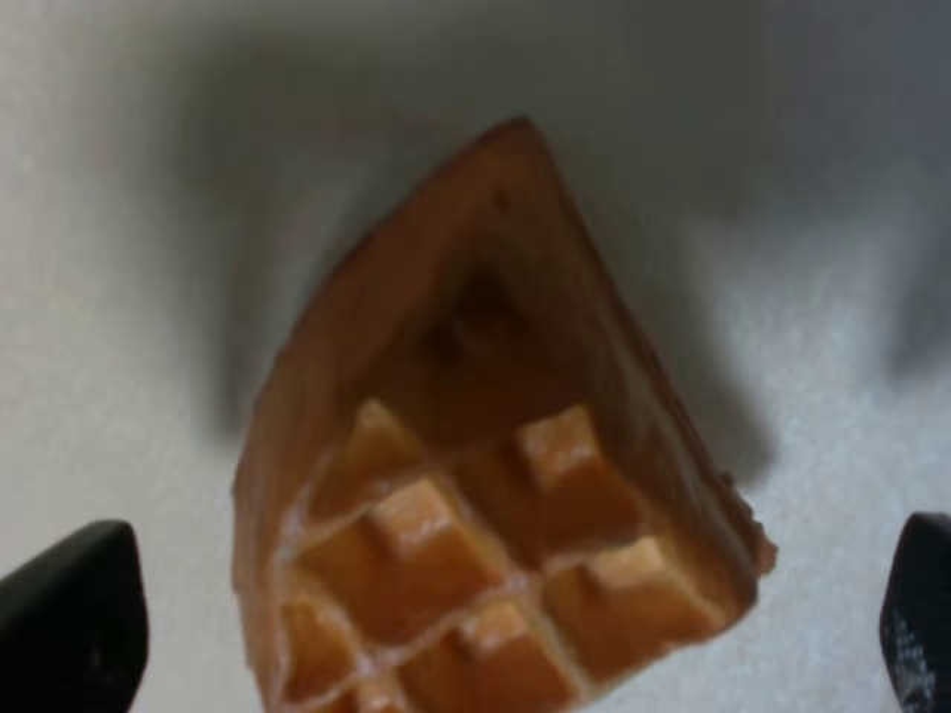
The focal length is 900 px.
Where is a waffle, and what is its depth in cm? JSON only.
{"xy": [491, 520], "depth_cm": 11.6}
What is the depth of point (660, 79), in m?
0.127
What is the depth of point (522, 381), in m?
0.115
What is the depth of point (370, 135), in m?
0.127
